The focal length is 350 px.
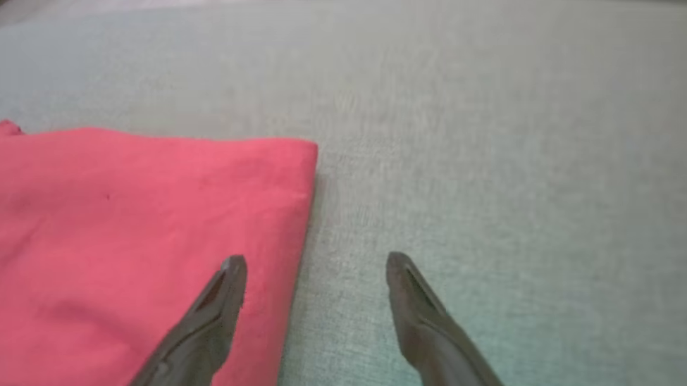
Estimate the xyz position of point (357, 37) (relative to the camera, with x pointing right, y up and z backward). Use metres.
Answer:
(0.009, 0.109, -0.261)

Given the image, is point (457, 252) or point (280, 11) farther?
point (280, 11)

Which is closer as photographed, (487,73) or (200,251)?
(200,251)

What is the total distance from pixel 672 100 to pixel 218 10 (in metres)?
0.338

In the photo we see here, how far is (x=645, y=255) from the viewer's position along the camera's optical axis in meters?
0.143

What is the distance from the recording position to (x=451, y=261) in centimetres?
14.6

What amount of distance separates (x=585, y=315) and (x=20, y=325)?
8.69 inches

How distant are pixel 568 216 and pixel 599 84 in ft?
0.323

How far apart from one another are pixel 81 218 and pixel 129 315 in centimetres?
5.6

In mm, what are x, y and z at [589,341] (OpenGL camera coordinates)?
(89, -54, -125)

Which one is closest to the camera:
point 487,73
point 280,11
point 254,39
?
point 487,73

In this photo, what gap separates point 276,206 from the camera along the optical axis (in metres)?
0.142

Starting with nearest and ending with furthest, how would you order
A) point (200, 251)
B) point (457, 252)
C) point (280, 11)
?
point (200, 251) < point (457, 252) < point (280, 11)

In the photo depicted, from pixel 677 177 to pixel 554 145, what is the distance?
0.174 ft

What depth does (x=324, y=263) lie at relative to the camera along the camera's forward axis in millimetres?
149

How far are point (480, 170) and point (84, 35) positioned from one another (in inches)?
15.06

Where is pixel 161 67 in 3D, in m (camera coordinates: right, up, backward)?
(-0.138, 0.095, -0.263)

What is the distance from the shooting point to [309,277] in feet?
0.478

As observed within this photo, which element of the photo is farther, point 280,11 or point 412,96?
point 280,11

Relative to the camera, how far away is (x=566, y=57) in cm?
22.7

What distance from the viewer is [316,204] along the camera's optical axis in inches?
6.60

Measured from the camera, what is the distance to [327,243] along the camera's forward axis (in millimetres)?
155

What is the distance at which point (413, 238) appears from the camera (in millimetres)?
153
